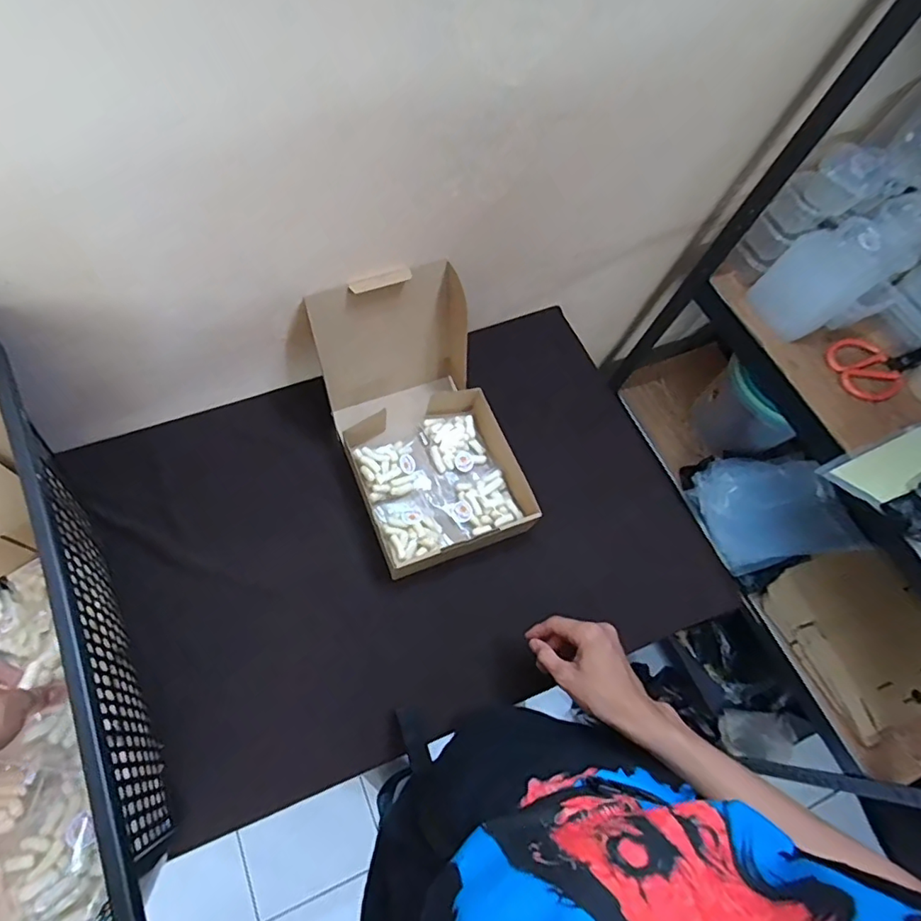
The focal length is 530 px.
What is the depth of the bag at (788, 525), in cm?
104.8
